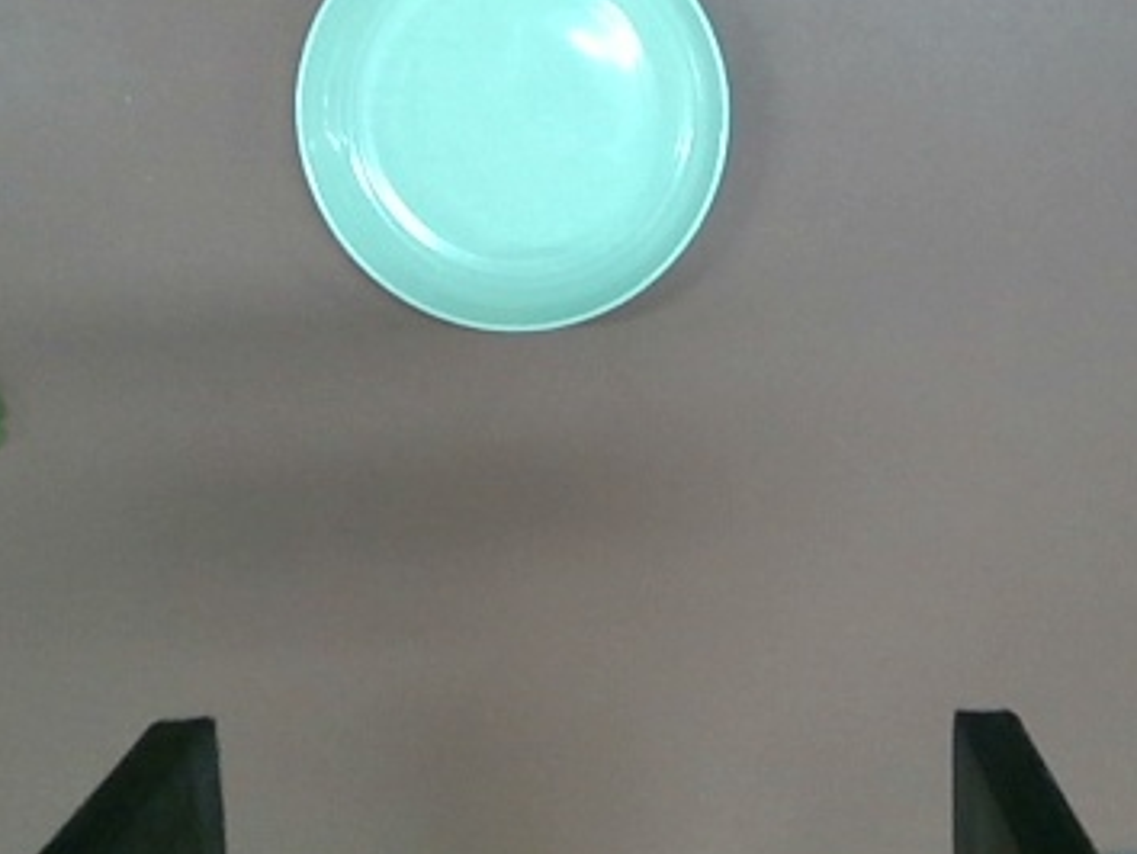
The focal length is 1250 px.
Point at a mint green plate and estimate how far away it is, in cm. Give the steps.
Location: (509, 72)
Edges: (297, 112), (727, 112)
Apparent size = 727 - 297 = 430 px
Actual size ≈ 19.8 cm
Depth = focal length * actual size / apparent size = 1250 * 19.8 / 430 = 57.6 cm
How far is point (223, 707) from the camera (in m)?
0.641
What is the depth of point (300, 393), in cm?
61.5
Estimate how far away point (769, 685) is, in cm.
63.1
